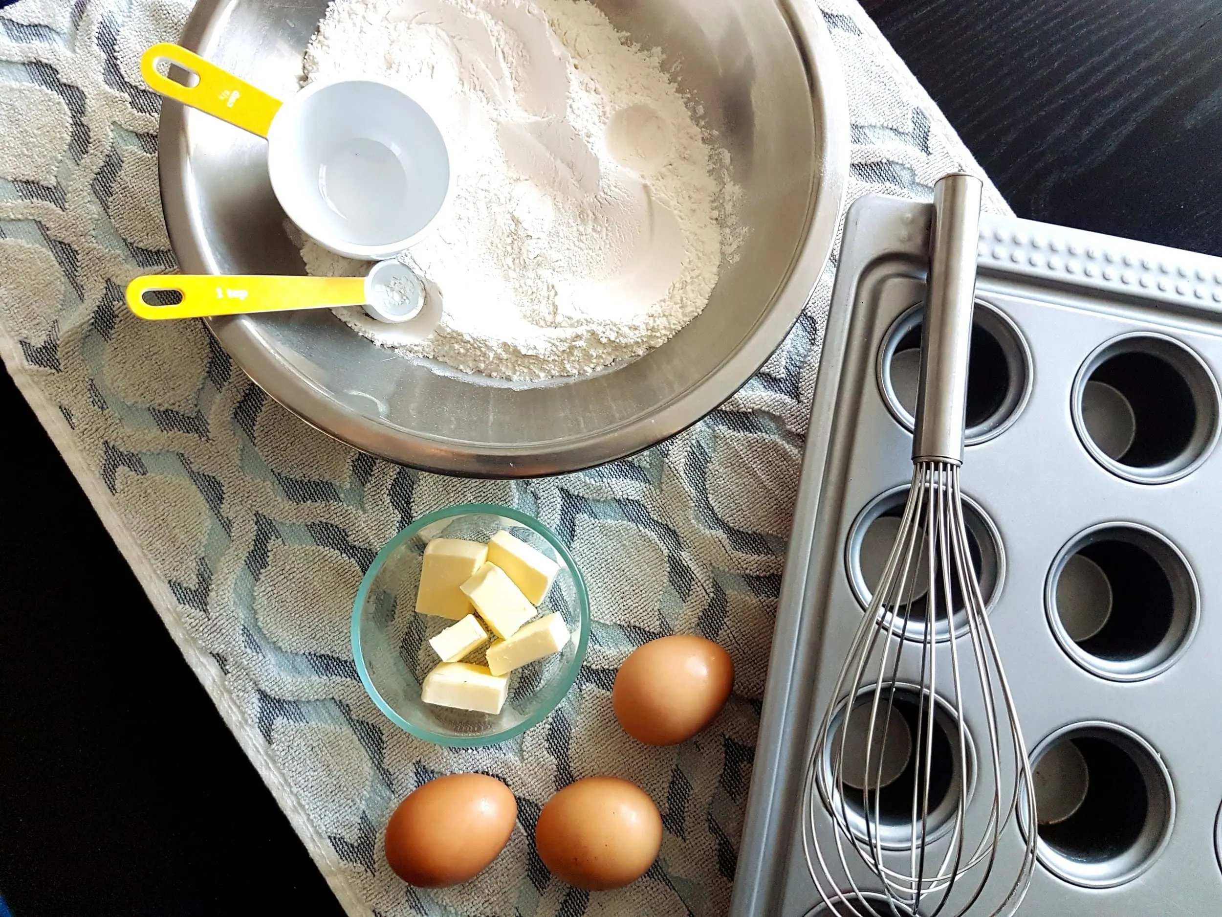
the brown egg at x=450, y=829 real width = 4 centimetres
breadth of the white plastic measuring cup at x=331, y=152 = 6 centimetres
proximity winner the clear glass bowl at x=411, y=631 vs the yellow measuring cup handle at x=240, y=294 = The yellow measuring cup handle
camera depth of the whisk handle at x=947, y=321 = 41 centimetres
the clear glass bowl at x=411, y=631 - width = 10 centimetres
